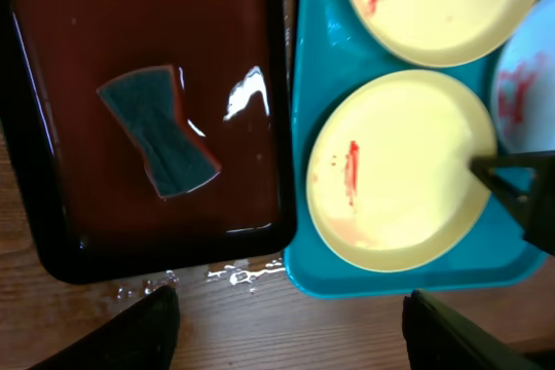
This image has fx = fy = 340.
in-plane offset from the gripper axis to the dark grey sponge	9.6 centimetres to the left; 0.3 centimetres up
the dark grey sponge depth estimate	23.8 centimetres
